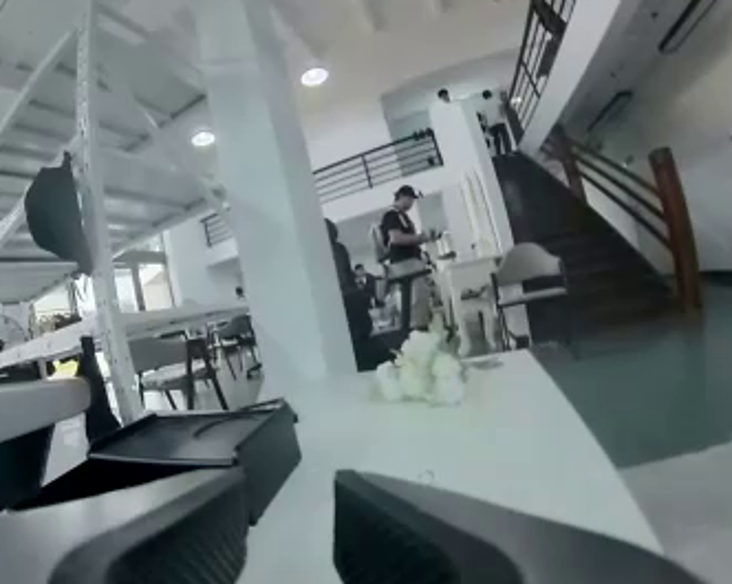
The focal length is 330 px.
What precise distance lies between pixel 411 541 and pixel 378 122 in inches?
256.96

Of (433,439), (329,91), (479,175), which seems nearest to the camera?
(433,439)

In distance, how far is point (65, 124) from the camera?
33.44 inches

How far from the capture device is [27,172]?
95.7 centimetres

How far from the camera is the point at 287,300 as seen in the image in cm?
90.6

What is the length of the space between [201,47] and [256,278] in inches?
35.21

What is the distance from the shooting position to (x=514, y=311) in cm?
263.1

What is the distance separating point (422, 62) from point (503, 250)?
13.800ft

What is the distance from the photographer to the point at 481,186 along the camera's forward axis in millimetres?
2815

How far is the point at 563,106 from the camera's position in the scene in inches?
142.42

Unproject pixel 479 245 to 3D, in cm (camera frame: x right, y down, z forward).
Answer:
(102.8, -41.5, 301.2)

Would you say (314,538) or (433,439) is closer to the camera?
(314,538)

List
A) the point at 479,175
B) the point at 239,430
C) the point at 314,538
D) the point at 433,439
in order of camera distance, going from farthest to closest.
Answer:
1. the point at 479,175
2. the point at 433,439
3. the point at 239,430
4. the point at 314,538

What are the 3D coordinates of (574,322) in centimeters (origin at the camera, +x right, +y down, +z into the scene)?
(161.9, 22.0, 246.2)

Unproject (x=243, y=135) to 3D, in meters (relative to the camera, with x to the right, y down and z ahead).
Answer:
(-0.357, -0.489, 0.917)

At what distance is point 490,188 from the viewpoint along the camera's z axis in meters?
2.691

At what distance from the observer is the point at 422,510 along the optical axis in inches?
3.09

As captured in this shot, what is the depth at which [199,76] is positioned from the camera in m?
1.004

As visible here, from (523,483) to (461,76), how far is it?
6550 mm

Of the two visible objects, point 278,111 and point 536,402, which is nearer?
point 536,402

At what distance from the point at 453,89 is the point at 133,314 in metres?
6.324

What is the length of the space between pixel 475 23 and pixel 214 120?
568.2cm

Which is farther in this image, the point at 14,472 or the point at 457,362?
the point at 457,362
